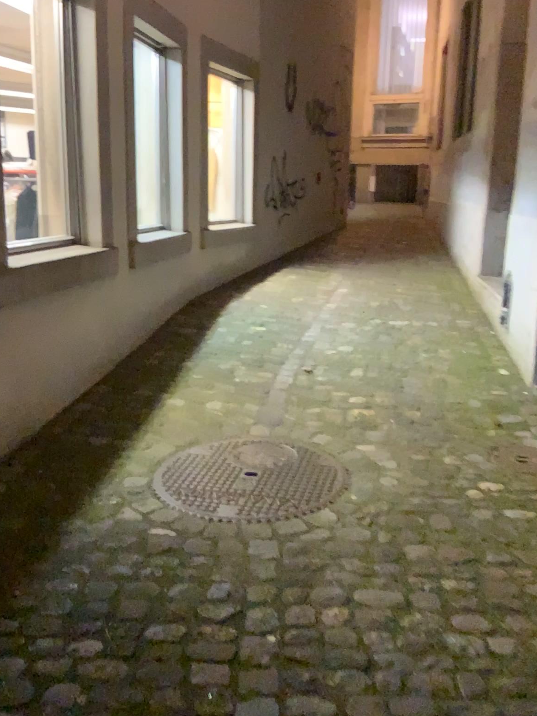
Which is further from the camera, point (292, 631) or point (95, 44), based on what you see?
point (95, 44)

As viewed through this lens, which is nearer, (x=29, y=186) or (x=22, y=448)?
(x=22, y=448)

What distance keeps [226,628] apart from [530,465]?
1.43 metres

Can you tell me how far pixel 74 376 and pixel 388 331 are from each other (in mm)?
1997

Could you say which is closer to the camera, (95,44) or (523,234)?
(95,44)

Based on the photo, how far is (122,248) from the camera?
379 centimetres

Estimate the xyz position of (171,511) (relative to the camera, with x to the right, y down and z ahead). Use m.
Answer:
(-0.32, 0.50, 2.42)

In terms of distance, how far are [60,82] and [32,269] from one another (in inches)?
44.6

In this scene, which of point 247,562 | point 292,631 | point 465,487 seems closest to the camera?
point 292,631

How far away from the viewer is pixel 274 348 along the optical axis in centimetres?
419

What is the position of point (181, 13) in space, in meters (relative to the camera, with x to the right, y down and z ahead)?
(-0.54, -2.13, 4.53)

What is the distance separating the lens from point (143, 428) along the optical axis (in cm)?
310

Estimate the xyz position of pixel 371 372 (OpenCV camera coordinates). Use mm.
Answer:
(530, 76, 3766)

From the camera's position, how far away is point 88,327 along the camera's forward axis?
3470 mm

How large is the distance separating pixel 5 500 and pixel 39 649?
80 centimetres

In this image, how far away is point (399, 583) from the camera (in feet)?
6.59

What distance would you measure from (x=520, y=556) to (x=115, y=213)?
2511mm

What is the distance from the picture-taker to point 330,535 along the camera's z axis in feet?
7.44

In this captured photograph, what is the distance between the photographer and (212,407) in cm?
334

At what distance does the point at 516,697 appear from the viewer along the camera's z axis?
63.0 inches

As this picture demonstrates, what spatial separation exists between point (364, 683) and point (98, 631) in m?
0.66

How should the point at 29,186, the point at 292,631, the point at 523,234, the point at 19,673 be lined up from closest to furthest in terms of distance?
the point at 19,673
the point at 292,631
the point at 29,186
the point at 523,234

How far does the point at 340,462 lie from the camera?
279 cm
